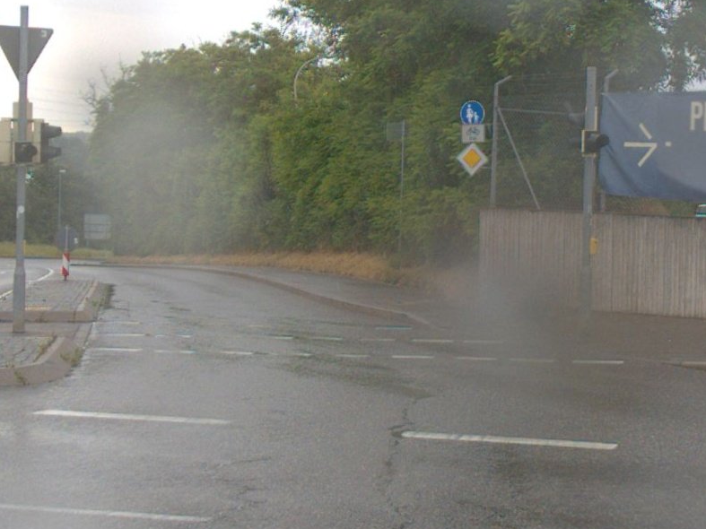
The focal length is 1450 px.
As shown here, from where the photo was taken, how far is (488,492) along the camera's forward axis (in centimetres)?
812

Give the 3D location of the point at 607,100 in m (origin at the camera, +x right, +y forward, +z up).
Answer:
(3.90, 22.09, 2.39)

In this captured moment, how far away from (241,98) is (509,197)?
163ft

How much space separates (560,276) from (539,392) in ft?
33.3

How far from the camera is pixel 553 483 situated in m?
8.56

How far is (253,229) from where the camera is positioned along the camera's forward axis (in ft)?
195

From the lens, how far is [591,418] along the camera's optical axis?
11.3 metres

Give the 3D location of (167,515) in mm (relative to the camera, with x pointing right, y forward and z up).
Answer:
(-968, 7616, -1250)

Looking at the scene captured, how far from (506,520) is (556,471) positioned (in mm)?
1486

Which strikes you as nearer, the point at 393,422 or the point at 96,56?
the point at 393,422

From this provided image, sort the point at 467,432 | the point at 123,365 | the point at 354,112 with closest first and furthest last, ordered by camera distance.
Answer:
1. the point at 467,432
2. the point at 123,365
3. the point at 354,112

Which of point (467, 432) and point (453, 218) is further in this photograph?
point (453, 218)

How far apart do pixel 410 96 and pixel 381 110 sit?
3.49 meters

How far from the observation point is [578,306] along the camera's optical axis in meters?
22.6

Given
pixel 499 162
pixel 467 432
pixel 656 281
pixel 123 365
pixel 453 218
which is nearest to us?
pixel 467 432

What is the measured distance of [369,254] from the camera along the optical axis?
40128mm

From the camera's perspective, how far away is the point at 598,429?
1064 cm

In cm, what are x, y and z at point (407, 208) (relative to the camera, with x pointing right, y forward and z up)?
(117, 3068, 113)

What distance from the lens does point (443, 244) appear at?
30561mm

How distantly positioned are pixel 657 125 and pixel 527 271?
338 centimetres

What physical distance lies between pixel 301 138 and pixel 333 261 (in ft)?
29.3

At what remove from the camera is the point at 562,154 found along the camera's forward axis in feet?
87.2

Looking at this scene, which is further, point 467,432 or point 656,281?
point 656,281
